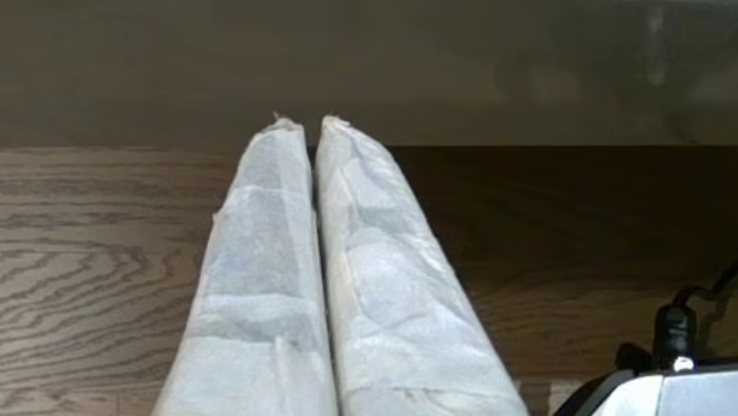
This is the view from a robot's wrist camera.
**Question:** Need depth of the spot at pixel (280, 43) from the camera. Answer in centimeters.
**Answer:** 33.7 cm.

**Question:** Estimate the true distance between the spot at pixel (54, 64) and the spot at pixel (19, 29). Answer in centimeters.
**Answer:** 3.3 cm.

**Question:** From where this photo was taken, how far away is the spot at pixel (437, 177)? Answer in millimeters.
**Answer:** 887 mm.

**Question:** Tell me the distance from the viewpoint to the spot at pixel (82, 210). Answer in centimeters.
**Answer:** 84.9 cm.

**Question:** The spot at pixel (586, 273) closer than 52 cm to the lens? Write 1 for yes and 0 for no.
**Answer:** 0

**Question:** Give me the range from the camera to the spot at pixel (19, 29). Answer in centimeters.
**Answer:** 31.8 cm.

